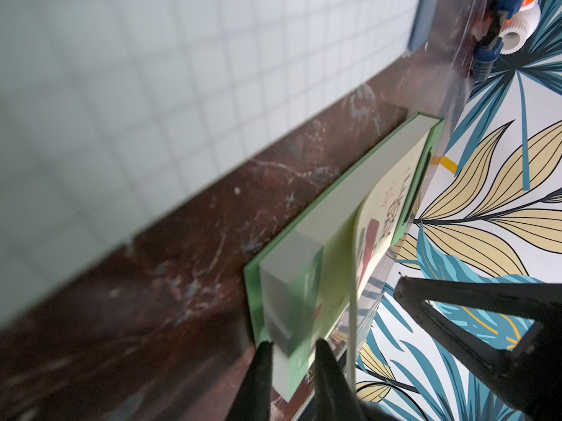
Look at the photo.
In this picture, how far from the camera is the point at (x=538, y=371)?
Around 115 millimetres.
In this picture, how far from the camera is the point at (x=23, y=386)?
Around 41 millimetres.
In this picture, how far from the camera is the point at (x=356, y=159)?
Around 114 millimetres.
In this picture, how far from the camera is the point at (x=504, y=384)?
Around 126 millimetres.
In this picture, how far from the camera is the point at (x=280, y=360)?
Around 100 millimetres.
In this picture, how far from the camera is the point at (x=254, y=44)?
Around 32 millimetres.
